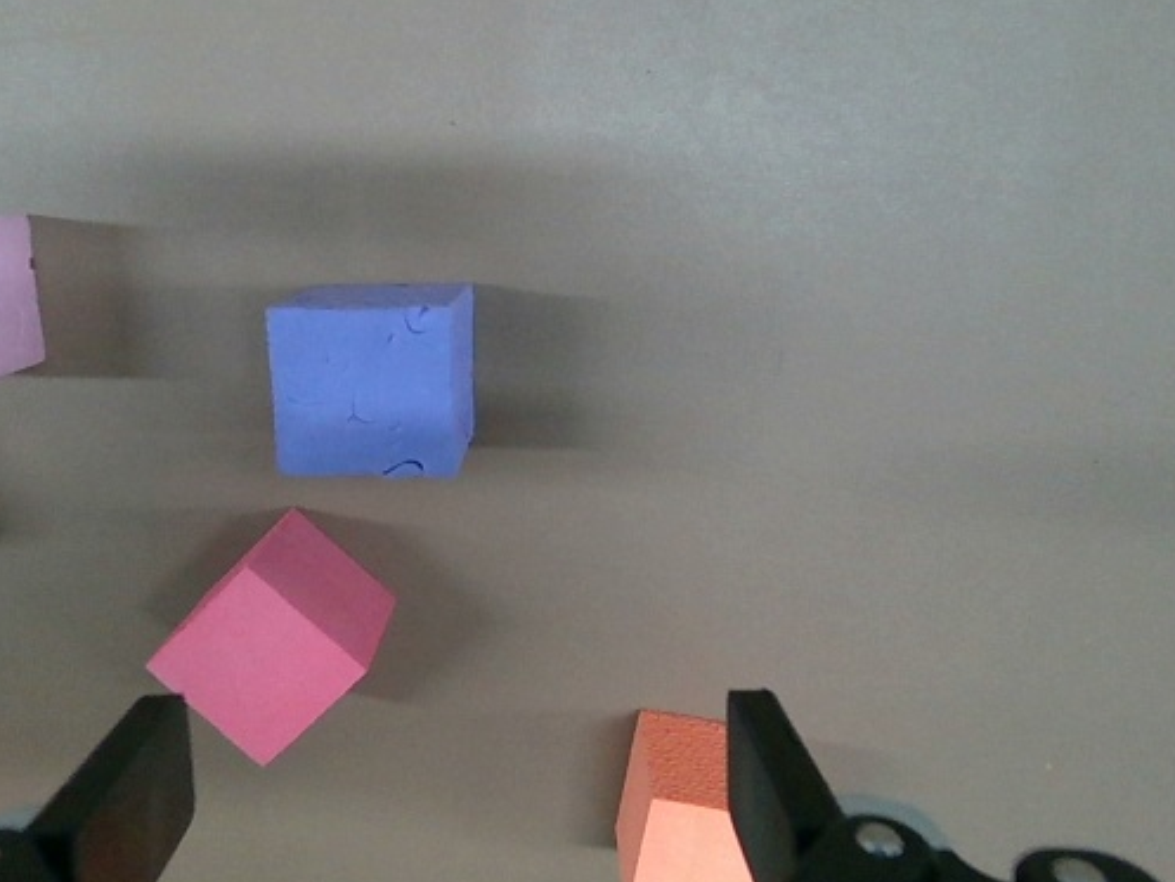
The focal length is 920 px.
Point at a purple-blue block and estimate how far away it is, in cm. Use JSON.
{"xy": [369, 362], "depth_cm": 30.5}
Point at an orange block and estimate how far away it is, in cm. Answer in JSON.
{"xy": [686, 878], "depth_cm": 34.4}
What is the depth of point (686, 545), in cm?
37.6
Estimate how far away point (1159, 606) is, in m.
0.372
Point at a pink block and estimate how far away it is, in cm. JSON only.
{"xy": [287, 630], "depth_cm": 32.9}
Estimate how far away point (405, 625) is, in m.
0.391
